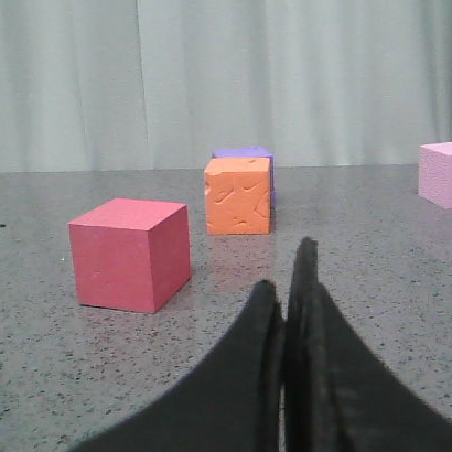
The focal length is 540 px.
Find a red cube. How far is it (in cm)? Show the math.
Position in the image: (131, 257)
Edges: (73, 255), (189, 255)
Size in pixels = 189 - 73 = 116 px
Physical size: about 8.0 cm
Distance = focal length * physical size / size in pixels = 540 * 8.0 / 116 = 37.2 cm
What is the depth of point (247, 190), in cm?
50.2
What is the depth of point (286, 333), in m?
0.118
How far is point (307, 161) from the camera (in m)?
0.796
